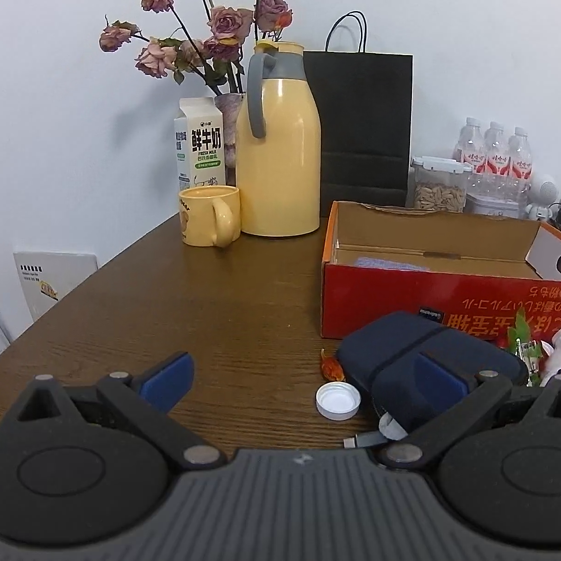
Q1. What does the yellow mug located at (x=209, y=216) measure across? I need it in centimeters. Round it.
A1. It measures about 9 centimeters.

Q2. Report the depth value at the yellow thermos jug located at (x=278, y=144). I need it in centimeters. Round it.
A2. That's 48 centimeters.

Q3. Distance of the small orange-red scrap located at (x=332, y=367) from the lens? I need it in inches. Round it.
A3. I'd say 10 inches.

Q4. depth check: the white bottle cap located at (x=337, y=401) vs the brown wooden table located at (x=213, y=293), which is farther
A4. The brown wooden table lies farther out.

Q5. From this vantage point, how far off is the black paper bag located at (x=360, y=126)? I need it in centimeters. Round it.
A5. Looks like 60 centimeters.

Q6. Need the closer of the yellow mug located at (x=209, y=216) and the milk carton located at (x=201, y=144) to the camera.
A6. the yellow mug

